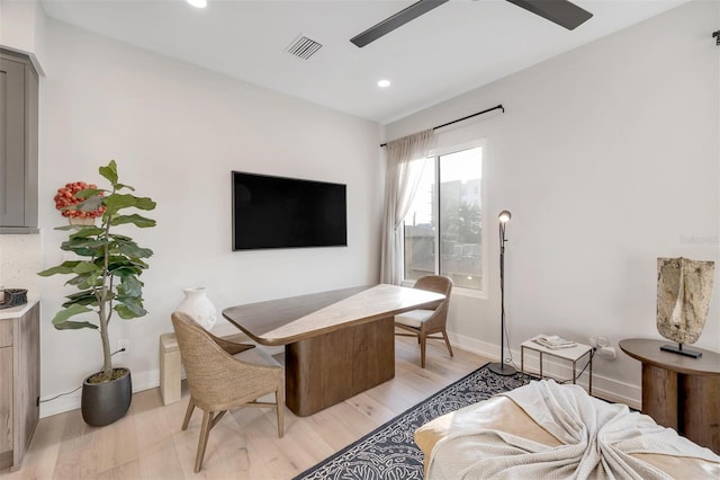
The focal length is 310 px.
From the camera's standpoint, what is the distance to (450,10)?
7.21 ft

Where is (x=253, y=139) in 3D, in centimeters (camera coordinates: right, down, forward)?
(-113, -107, 324)

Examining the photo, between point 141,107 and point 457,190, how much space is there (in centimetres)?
330

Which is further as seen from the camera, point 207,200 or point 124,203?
point 207,200

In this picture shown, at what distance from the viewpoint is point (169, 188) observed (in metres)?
2.75

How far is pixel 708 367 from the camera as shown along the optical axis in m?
1.75

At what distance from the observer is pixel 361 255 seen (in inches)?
168

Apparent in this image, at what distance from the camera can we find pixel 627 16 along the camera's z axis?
228 centimetres

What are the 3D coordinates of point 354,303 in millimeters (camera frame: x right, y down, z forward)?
(-44, 551, 2646)

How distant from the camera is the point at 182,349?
5.90ft

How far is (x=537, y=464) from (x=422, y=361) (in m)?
2.06

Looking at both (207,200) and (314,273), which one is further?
(314,273)

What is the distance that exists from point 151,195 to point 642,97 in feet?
13.3

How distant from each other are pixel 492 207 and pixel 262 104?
2.72 metres

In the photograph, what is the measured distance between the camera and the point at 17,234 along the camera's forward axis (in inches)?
83.0

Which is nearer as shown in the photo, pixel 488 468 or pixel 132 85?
pixel 488 468

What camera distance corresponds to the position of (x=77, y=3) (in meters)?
2.16

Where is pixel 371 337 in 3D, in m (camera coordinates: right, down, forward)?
(0.10, 0.85, 2.68)

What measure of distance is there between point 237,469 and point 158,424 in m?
0.85

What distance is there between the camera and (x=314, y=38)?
2.51 metres

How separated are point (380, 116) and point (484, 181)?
5.74ft

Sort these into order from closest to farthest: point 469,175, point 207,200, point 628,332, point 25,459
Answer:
point 25,459, point 628,332, point 207,200, point 469,175

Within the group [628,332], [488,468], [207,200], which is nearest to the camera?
[488,468]
